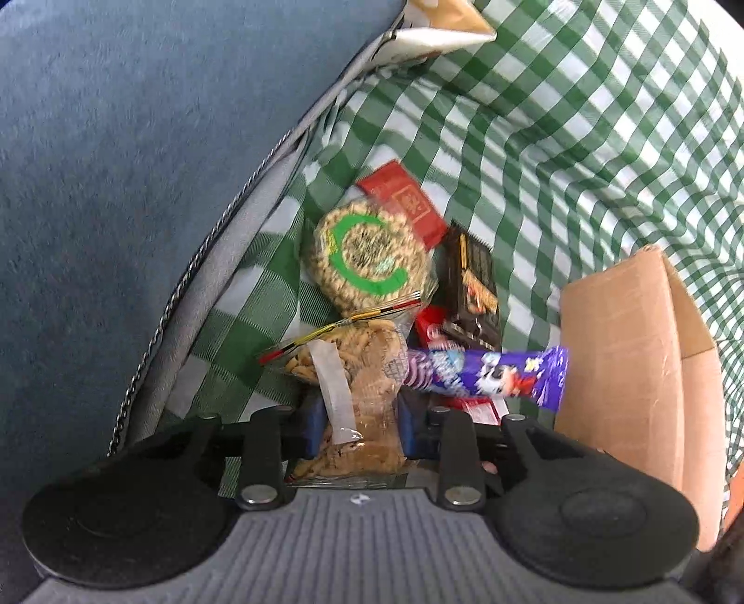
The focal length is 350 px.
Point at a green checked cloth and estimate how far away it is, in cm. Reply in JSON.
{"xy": [558, 140], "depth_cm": 37.7}
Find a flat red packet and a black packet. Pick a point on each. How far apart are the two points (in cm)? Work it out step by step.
Flat red packet: at (405, 205), depth ~ 26.3 cm
Black packet: at (470, 279), depth ~ 24.1 cm
Offset across the image ~ 7.5 cm
Depth offset = 26.3 - 24.1 = 2.2 cm
Distance = sqrt(offset across the image**2 + depth offset**2) = sqrt(7.5**2 + 2.2**2) = 7.8 cm
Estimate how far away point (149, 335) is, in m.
0.127
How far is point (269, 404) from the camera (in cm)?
16.8
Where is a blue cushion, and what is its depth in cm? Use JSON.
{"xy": [140, 140], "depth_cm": 7.1}
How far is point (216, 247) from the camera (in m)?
0.178
